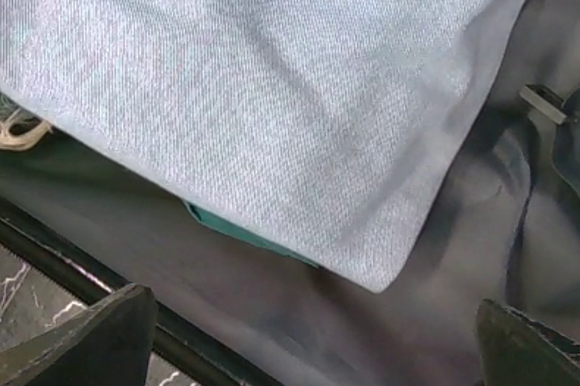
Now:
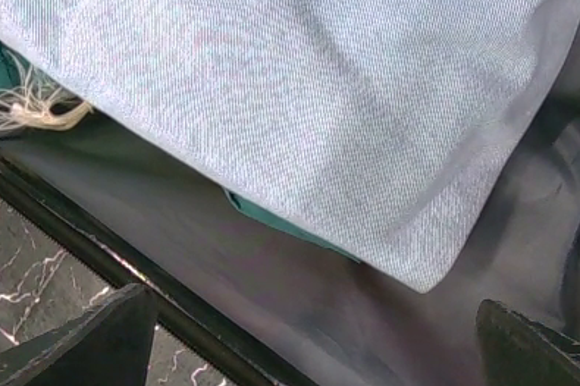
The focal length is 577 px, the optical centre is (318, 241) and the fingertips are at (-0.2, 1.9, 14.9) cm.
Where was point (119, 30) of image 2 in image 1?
[78, 52]
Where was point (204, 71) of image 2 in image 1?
[162, 89]
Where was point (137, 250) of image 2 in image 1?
[101, 263]
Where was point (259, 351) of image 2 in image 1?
[225, 355]
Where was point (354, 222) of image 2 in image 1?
[310, 228]
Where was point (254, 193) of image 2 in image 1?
[214, 204]
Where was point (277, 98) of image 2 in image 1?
[232, 114]
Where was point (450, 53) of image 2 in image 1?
[391, 68]
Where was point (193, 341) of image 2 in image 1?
[162, 349]
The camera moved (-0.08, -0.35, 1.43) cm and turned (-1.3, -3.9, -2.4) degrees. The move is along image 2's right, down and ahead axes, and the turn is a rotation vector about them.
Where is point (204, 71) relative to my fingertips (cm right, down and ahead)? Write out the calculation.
Match in image 1: (162, 89)
Lens distortion: small
With the camera's turn undone = (162, 89) rotated by (1.3, 3.9, 2.4) degrees = (209, 72)
Parallax in x = 209 − 204 = 5 px, too small to triangulate
Estimated depth ≈ 23.6 cm
Right of the camera = (x − centre x) × depth / focal length = (204 − 318) × 23.6 / 577 = -4.7 cm
Down from the camera = (y − centre y) × depth / focal length = (71 − 241) × 23.6 / 577 = -7.0 cm
From the fingertips = (right, down, depth) − fingertips = (-4.7, -7.0, 23.6) − (-0.2, 1.9, 14.9) = (-4.5, -8.9, 8.7) cm
Between the fingers? no
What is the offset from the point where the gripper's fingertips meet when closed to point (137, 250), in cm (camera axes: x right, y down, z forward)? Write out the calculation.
Match in image 1: (101, 263)
Lens distortion: small
With the camera's turn undone = (101, 263) rotated by (1.3, 3.9, 2.4) degrees = (144, 241)
Parallax in y = 241 − 250 = -9 px, too small to triangulate
Estimated depth ≈ 25.9 cm
Right of the camera = (x − centre x) × depth / focal length = (137 − 318) × 25.9 / 577 = -8.1 cm
Down from the camera = (y − centre y) × depth / focal length = (250 − 241) × 25.9 / 577 = 0.4 cm
From the fingertips = (right, down, depth) − fingertips = (-8.1, 0.4, 25.9) − (-0.2, 1.9, 14.9) = (-7.9, -1.5, 11.0) cm
Between the fingers? no
